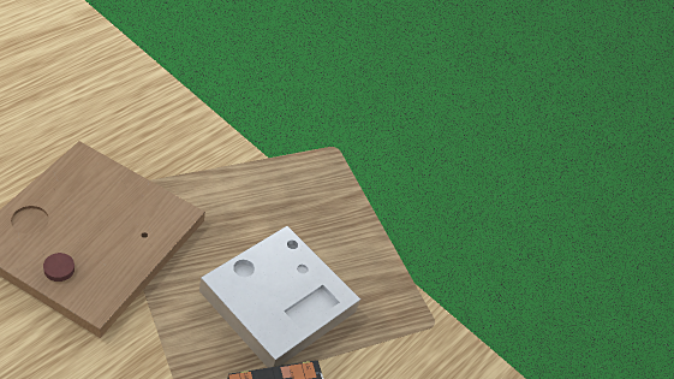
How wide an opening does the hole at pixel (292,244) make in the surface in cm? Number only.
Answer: 1.3
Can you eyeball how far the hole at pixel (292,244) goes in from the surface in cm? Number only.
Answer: 0.8
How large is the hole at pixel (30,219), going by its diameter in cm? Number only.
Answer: 4.1
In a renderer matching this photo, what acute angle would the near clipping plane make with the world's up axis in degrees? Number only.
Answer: 47
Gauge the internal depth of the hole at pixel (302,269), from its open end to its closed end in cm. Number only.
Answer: 0.4
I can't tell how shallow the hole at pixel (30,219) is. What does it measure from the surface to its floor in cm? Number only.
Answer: 0.5
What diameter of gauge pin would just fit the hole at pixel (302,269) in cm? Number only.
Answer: 1.3
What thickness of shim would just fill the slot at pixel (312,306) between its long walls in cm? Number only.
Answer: 2.9
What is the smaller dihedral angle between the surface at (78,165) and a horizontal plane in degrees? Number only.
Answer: 0
